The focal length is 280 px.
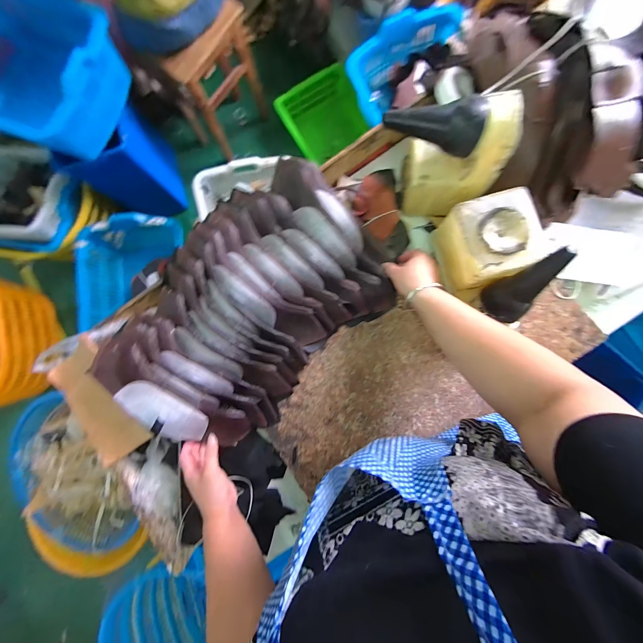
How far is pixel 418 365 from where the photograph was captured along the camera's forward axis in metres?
0.507

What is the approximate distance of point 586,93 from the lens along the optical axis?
35.6 centimetres

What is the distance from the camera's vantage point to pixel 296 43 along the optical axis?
1.379m

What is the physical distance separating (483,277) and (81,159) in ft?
4.009

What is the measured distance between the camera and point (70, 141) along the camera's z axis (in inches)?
32.90

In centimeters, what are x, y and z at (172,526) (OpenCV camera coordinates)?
(-26.6, 36.5, 49.3)

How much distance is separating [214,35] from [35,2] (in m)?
0.642

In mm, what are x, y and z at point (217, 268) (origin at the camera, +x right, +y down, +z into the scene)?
(-175, -89, 468)

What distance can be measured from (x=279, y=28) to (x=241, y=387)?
1.743m

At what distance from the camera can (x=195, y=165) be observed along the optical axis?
1355 mm

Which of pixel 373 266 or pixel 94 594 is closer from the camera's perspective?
pixel 373 266

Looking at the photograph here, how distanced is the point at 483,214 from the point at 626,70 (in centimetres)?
23.6

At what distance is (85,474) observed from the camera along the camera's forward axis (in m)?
0.934

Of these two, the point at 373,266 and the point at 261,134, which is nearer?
the point at 373,266

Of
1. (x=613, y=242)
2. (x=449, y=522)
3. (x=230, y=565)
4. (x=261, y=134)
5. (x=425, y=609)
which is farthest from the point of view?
(x=261, y=134)

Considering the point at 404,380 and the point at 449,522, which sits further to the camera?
the point at 404,380

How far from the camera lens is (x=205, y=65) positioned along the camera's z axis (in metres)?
0.943

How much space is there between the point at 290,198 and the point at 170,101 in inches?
55.18

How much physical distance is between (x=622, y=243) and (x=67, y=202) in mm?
1629

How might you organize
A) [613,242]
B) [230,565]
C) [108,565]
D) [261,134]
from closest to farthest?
[230,565] < [613,242] < [108,565] < [261,134]

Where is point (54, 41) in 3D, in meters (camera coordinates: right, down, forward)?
(-0.987, -1.035, 1.023)

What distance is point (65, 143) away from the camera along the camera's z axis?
832 mm

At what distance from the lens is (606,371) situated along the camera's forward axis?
2.700 feet
